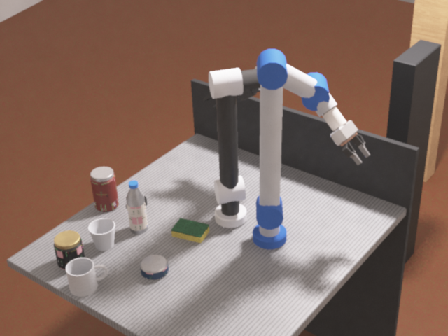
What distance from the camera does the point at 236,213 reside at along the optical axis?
239.0 centimetres

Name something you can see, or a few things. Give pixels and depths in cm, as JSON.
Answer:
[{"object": "bottle", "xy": [136, 209], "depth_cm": 232.5}, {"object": "jar", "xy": [68, 248], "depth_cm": 219.0}]

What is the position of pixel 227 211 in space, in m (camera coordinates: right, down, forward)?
(0.010, 0.141, 2.376)

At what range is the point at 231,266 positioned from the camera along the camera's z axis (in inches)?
87.66

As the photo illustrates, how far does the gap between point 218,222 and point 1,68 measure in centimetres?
357.4

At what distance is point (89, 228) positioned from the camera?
2.29m

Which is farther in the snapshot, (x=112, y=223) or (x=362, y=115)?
(x=362, y=115)

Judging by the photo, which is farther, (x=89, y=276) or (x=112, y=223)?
(x=112, y=223)

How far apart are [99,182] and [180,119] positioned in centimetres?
227.2

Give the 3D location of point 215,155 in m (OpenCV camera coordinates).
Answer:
(-0.033, -0.047, 2.771)

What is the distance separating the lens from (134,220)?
2.35 meters

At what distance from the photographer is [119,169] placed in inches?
164.74

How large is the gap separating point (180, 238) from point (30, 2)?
478.3 cm

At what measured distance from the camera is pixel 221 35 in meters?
5.80

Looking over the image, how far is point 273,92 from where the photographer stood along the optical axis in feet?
6.59

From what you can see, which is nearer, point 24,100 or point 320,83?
point 320,83

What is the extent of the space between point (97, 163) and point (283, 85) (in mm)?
2405

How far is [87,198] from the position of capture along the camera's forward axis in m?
3.95
